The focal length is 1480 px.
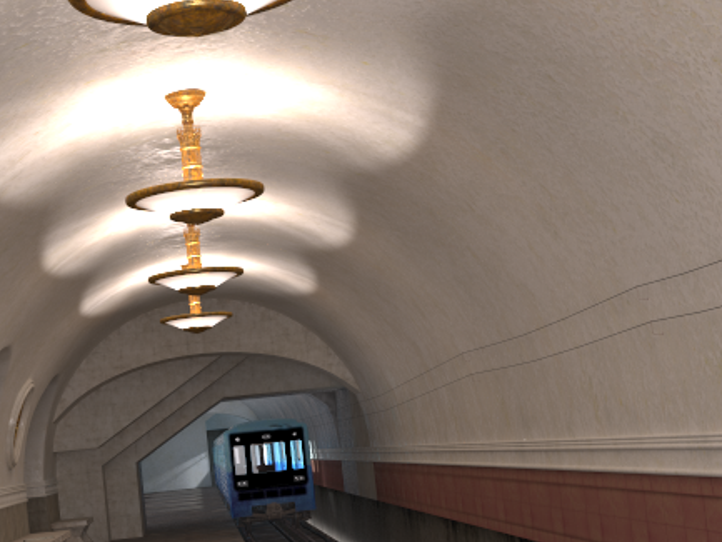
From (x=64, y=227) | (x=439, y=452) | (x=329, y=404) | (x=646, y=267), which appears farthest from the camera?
(x=329, y=404)

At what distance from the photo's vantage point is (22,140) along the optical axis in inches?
406

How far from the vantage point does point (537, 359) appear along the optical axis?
41.4ft

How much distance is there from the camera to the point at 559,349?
11826 millimetres

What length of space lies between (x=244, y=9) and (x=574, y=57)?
254cm

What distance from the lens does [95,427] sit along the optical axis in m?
25.4

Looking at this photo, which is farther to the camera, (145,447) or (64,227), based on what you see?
(145,447)

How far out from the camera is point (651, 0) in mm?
6762

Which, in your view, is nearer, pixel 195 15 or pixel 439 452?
pixel 195 15

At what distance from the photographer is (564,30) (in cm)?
763

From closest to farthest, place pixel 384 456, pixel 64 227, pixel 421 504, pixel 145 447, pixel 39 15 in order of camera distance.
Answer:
pixel 39 15, pixel 64 227, pixel 421 504, pixel 384 456, pixel 145 447

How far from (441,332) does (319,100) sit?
5.70 meters

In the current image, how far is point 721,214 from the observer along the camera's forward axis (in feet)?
25.4

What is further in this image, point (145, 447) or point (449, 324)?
point (145, 447)

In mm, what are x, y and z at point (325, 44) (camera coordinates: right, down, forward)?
(-227, -1423, 9406)

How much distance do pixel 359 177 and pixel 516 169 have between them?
9.89ft

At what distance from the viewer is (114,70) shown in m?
9.68

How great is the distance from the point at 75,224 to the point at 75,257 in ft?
5.72

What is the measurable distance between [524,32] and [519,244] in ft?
11.7

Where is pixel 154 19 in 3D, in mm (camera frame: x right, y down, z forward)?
(-806, -978, 5764)

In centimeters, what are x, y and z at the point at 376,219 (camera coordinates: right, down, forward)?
(14, -49, 1416)

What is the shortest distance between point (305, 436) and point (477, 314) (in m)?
24.0

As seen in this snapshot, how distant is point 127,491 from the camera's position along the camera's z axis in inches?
1056
